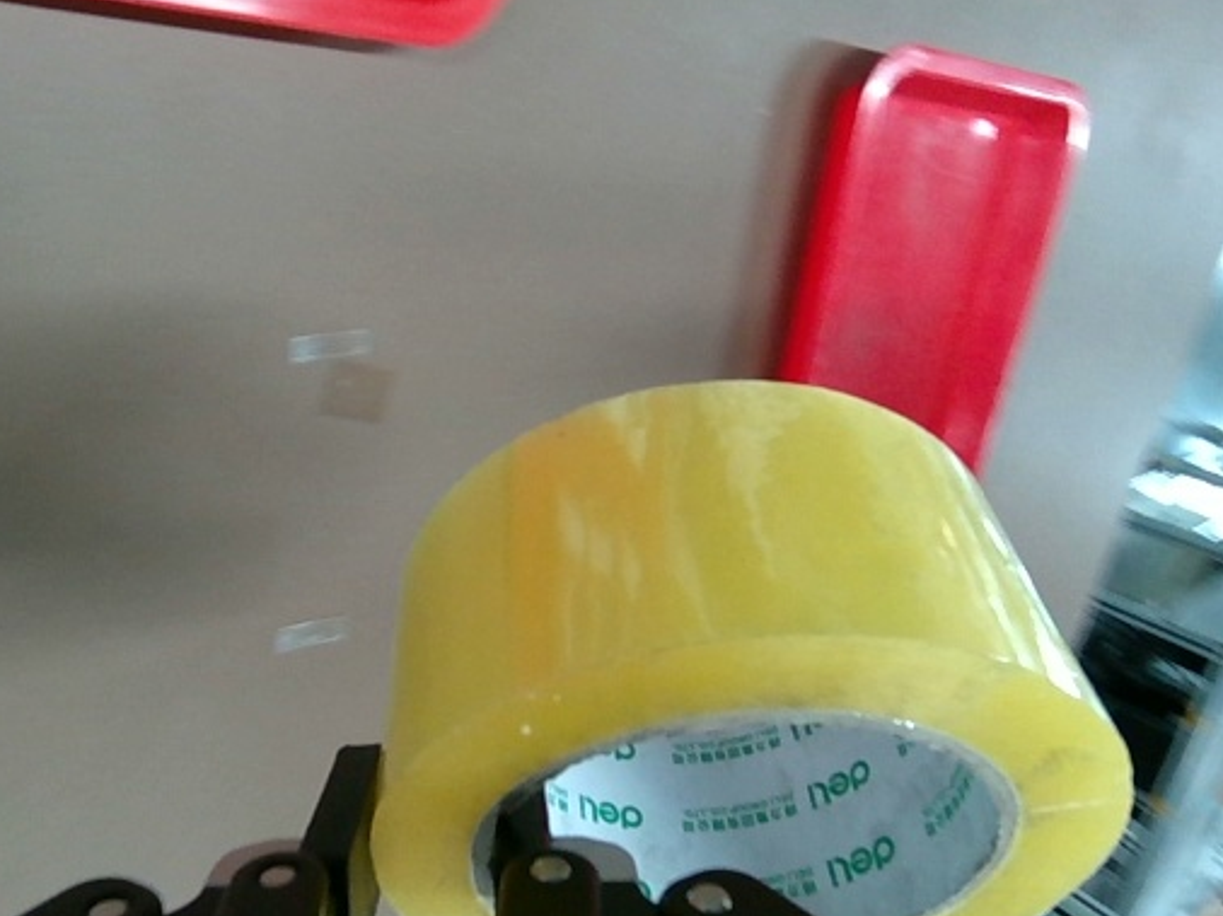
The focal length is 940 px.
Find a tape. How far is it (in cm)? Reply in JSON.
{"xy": [728, 615], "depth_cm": 10.7}
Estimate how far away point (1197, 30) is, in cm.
75.3
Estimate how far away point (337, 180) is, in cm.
34.5
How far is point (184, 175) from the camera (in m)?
0.311
